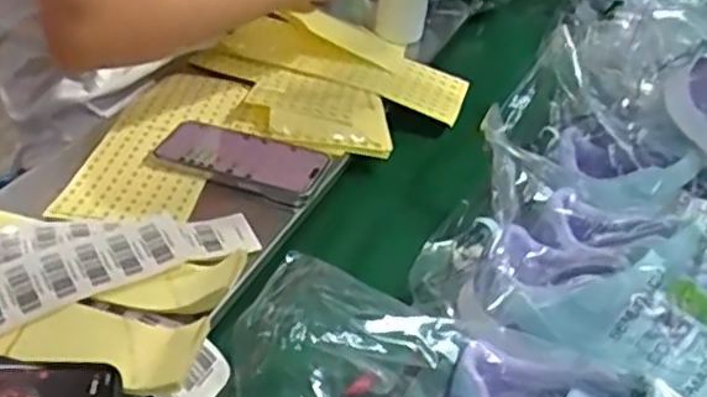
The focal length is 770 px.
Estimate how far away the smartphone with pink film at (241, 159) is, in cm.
74.5
